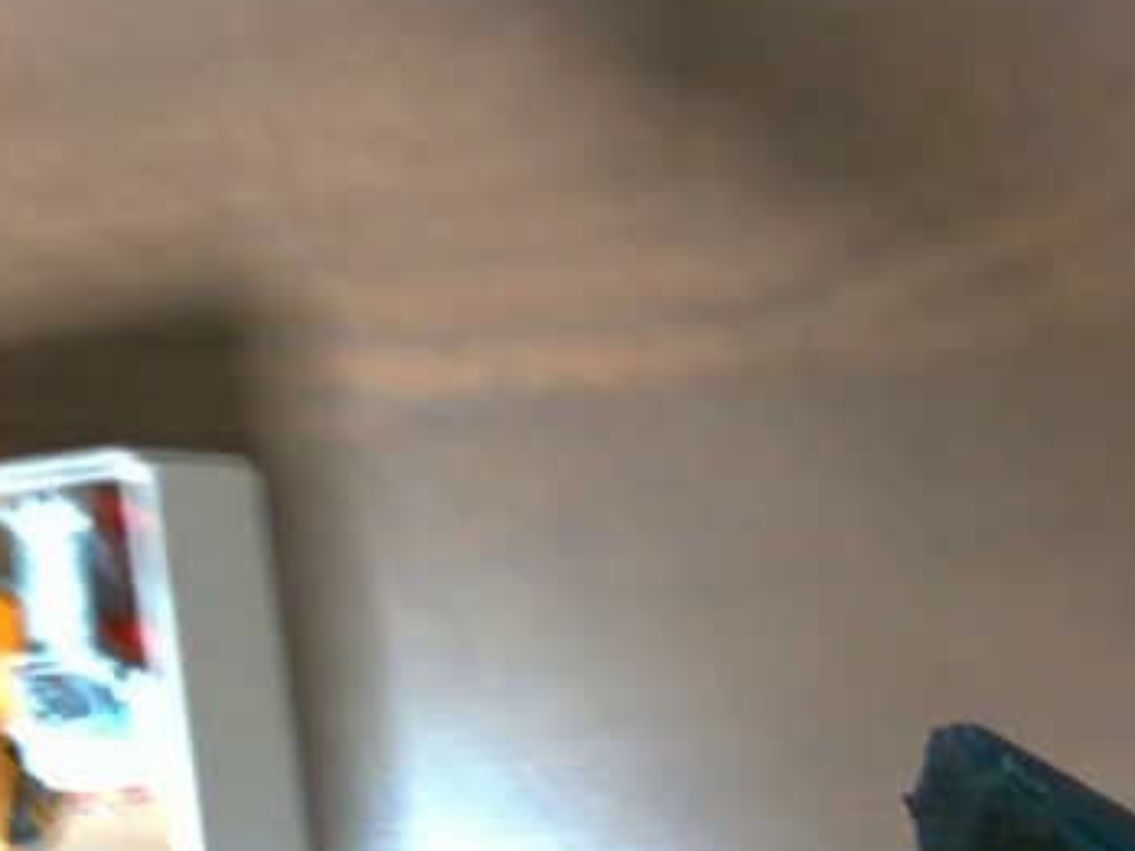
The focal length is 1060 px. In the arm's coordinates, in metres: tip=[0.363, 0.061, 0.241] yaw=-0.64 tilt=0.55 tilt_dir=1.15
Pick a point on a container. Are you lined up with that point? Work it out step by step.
Container: pixel (226, 709)
Spot straight below the gripper: (520, 600)
Offset right in the picture: about -0.077 m
Offset up in the picture: about -0.026 m
Picture right, in the arm's axes = (cos(yaw), sin(yaw)) = (cos(-0.64), sin(-0.64)) = (0.802, -0.597)
Picture up, in the arm's axes = (-sin(yaw), cos(yaw)) = (0.597, 0.802)
Move = offset right * picture right + offset up * picture up = -0.077 * (0.802, -0.597) + (-0.026) * (0.597, 0.802) = (-0.077, 0.025) m
New position = tip + move = (0.363, 0.061) + (-0.077, 0.025) = (0.286, 0.086) m
Distance to move = sqrt((-0.077)^2 + 0.025^2) = 0.081 m
Lined up (within 0.02 m)? 0.081 >= 0.02, so no
